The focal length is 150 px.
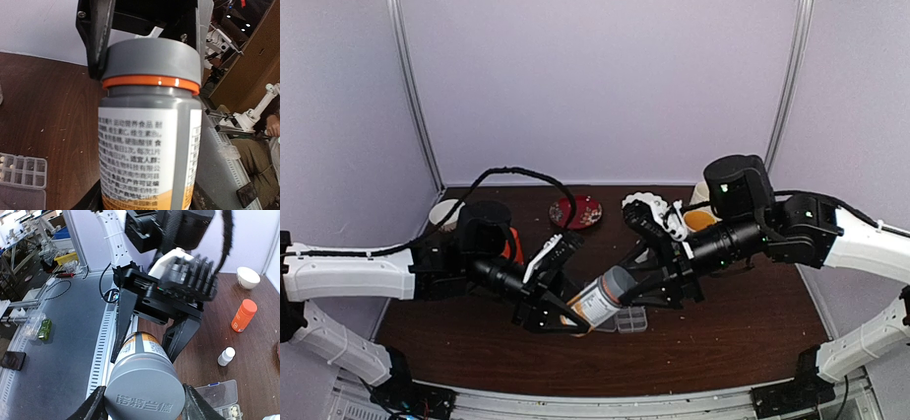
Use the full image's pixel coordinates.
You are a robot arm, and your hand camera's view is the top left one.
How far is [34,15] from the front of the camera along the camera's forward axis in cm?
42.0

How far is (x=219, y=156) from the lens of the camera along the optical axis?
1.709 feet

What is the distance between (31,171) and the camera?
22.9 cm

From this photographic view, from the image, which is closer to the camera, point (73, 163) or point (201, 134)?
point (73, 163)

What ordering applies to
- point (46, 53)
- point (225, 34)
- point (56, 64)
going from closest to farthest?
point (225, 34) → point (56, 64) → point (46, 53)

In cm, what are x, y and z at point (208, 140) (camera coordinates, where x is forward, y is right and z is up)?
(57.1, 27.3, -12.9)

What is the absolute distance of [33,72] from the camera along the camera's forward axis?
43.1cm

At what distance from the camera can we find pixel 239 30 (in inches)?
111.41

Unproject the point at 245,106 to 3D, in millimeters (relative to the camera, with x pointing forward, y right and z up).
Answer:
(2089, 1709, 45)

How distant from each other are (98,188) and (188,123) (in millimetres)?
64

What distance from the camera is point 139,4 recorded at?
10.4 cm

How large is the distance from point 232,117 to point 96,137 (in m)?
0.82

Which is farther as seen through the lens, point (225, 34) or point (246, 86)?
point (246, 86)

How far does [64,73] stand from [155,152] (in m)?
0.57

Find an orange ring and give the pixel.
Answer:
(151, 82)

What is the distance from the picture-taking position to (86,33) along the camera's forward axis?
8.7 cm

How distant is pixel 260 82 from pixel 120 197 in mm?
2676

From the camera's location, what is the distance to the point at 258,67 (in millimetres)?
1935
